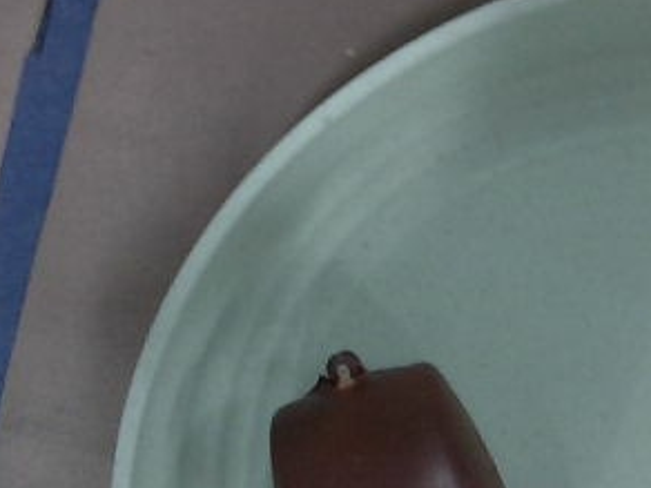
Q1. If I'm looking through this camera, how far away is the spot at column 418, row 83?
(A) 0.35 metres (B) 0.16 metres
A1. B

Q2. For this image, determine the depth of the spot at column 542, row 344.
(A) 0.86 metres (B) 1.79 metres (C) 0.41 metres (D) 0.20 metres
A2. D

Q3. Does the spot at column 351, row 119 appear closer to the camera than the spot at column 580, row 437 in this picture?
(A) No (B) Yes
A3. B

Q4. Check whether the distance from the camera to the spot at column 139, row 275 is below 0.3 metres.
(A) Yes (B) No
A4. A

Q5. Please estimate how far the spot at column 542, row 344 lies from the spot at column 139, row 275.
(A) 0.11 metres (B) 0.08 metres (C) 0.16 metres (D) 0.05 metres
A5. B

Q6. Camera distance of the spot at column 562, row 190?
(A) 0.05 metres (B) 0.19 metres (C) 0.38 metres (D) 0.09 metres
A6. B

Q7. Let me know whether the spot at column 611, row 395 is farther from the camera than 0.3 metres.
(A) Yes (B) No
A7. B

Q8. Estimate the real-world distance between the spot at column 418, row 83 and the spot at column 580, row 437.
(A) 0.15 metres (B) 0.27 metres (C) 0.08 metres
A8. C

